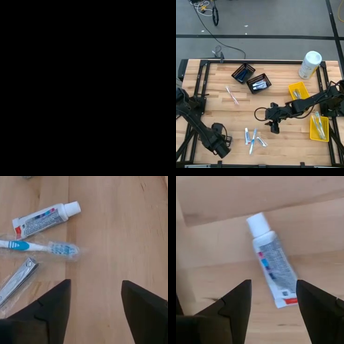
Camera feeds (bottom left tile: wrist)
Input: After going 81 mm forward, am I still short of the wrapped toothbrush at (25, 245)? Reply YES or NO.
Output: YES
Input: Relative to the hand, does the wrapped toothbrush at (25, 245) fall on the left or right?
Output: left
